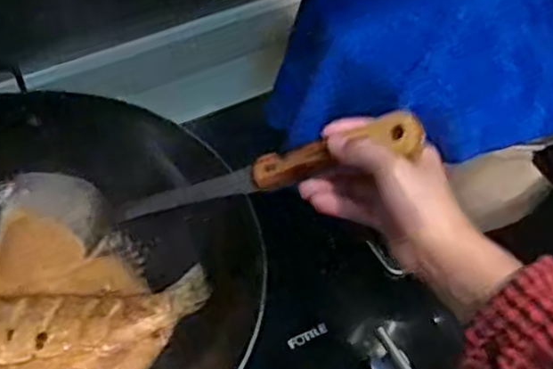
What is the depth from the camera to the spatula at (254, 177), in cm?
54.2
